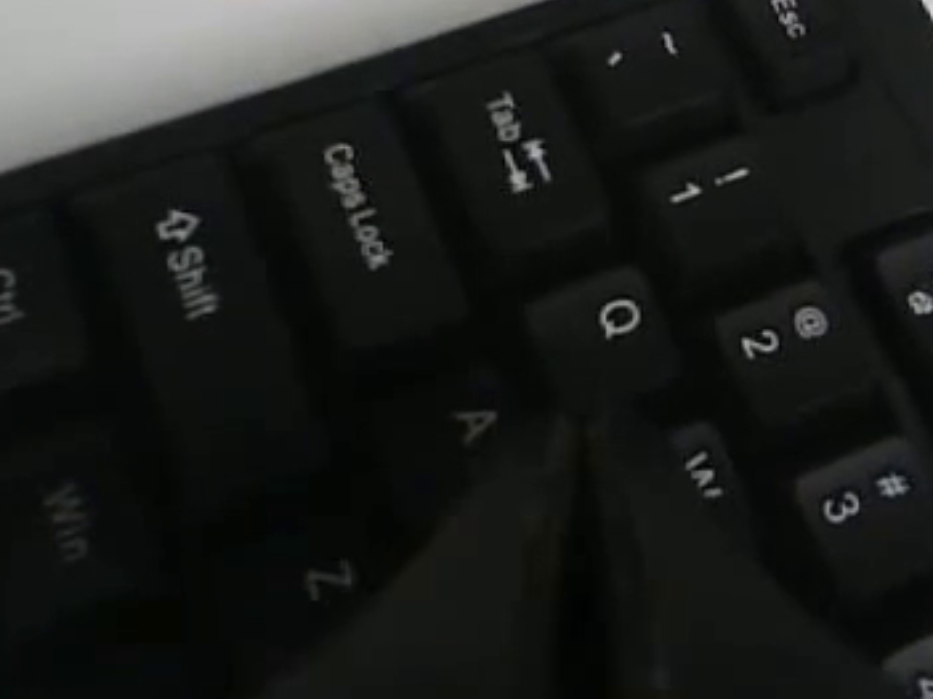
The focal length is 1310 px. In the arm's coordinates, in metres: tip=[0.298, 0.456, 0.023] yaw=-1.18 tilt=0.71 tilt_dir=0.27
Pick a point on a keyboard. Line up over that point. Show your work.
Keyboard: at (123, 407)
Going straight down, the gripper lands at: (541, 596)
Gap right in the picture ≈ -0.046 m
Gap up in the picture ≈ 0.017 m
Picture right, in the arm's axes = (cos(yaw), sin(yaw)) = (cos(-1.18), sin(-1.18)) = (0.381, -0.925)
Picture up, in the arm's axes = (-sin(yaw), cos(yaw)) = (0.925, 0.381)
Move = gap right × picture right + gap up × picture up = -0.046 × (0.381, -0.925) + 0.017 × (0.925, 0.381) = (-0.002, 0.049) m
Goal = tip + move = (0.298, 0.456) + (-0.002, 0.049) = (0.296, 0.505) m
Length of the move = √((-0.002)² + 0.049²) = 0.049 m
Lined up before moving (within 0.02 m)? 0.049 ≥ 0.02, so no
